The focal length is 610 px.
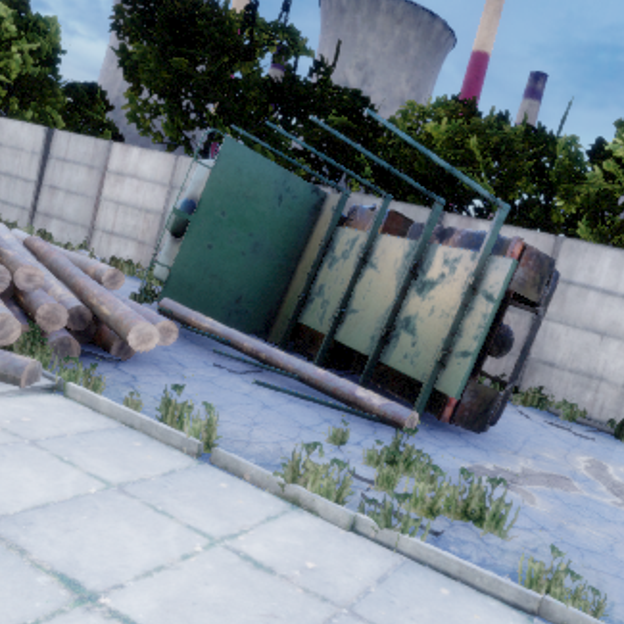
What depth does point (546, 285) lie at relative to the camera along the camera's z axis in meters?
8.97

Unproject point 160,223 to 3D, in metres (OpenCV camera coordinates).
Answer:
(-4.47, -2.60, 19.49)

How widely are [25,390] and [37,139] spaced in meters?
18.6

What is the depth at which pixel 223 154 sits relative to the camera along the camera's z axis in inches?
464

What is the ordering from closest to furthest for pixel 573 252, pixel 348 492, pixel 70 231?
pixel 348 492 < pixel 573 252 < pixel 70 231

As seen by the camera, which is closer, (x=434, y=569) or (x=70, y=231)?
(x=434, y=569)

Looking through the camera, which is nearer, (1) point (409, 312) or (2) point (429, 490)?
(2) point (429, 490)

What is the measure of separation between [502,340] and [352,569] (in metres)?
5.60

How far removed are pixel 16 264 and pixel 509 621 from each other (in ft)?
23.9

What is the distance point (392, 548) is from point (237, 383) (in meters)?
4.56

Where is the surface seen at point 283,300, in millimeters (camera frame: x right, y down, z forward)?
(-536, -200, 12863)

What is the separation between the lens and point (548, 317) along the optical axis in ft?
43.6

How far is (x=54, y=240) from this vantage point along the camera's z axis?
21.9 metres

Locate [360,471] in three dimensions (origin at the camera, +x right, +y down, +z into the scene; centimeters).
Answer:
(49, 159, 598)

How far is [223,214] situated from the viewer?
12.0m

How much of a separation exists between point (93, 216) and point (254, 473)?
17574 mm

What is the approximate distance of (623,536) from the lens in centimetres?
594

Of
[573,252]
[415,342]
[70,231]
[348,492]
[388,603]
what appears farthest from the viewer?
[70,231]

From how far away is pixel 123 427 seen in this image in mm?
5978

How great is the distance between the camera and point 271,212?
40.8 feet

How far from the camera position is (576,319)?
1295 centimetres

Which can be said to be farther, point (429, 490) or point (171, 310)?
point (171, 310)

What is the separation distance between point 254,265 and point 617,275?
25.0 feet
